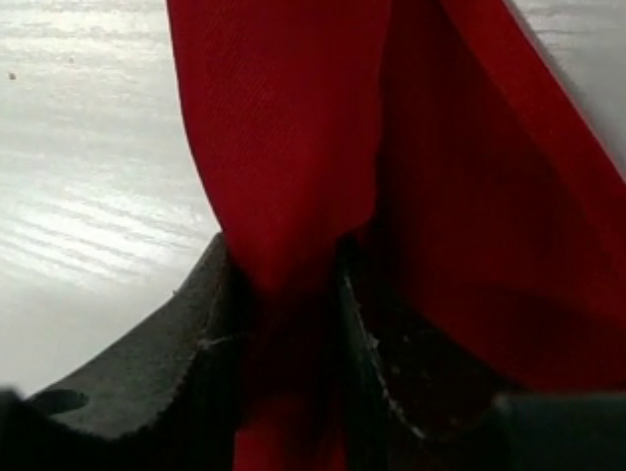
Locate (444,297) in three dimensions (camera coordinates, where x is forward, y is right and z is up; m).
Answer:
(0.134, 0.022, -0.010)

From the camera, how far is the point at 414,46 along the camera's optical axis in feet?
0.41

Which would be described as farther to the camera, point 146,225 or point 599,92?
point 146,225

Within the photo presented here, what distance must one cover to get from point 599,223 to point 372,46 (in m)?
0.04

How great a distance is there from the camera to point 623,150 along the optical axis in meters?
0.12

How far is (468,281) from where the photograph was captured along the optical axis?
132 mm

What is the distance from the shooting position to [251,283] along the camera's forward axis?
0.13 meters

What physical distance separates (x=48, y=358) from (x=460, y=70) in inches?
5.91

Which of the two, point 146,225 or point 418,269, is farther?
point 146,225

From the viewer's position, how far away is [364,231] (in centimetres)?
13.4

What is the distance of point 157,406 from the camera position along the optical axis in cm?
8.1

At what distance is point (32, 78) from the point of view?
184mm

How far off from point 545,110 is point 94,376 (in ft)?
0.25

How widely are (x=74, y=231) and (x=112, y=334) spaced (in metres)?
0.03

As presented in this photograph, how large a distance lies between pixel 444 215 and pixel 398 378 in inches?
1.76

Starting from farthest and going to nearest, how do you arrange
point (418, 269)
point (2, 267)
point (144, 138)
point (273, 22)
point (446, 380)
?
1. point (2, 267)
2. point (144, 138)
3. point (418, 269)
4. point (273, 22)
5. point (446, 380)

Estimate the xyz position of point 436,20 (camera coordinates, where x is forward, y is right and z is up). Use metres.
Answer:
(0.122, 0.019, 0.034)

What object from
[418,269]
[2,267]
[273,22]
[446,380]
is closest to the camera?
[446,380]

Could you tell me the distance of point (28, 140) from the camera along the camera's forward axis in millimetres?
193

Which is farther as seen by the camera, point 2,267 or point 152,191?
point 2,267

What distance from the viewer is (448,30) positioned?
0.398 ft

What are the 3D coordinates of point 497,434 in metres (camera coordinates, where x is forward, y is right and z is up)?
(0.041, 0.009, -0.010)

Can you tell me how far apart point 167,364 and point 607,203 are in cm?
6.9
